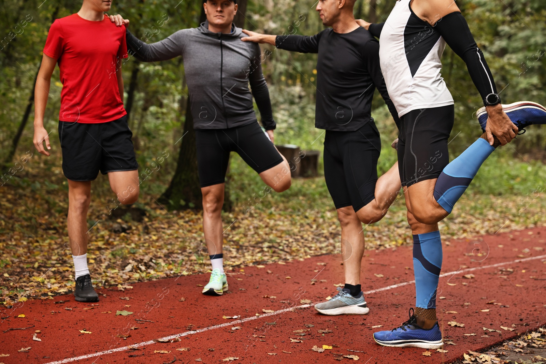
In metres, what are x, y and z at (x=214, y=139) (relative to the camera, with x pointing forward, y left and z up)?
(4.40, 0.54, 0.40)

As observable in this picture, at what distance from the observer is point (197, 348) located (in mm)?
3174

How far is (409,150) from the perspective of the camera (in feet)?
10.00

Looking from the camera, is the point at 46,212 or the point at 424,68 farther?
the point at 46,212

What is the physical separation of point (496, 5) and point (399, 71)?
63.4 feet

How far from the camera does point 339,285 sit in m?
5.03

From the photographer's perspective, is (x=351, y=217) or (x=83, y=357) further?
(x=351, y=217)

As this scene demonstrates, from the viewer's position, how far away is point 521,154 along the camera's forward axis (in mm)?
22625

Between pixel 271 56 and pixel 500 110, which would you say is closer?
pixel 500 110

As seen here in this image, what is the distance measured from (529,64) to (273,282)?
64.8 feet

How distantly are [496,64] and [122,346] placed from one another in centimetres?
1516

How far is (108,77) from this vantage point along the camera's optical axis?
407 centimetres

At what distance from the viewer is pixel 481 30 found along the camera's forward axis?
16.6m

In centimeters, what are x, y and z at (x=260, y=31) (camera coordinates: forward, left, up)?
(1788, 45, 564)

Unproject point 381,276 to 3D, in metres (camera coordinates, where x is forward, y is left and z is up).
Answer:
(5.50, -1.25, -1.09)

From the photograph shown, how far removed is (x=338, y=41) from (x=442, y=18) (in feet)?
3.65

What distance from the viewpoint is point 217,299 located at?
4340 mm

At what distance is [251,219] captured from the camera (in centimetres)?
880

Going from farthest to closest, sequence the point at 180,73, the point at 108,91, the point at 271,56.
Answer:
1. the point at 271,56
2. the point at 180,73
3. the point at 108,91

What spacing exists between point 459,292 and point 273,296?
1.89 m

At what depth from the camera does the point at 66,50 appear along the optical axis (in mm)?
3969

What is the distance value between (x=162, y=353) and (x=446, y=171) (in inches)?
83.8

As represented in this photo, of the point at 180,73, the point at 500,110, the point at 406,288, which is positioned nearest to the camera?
the point at 500,110
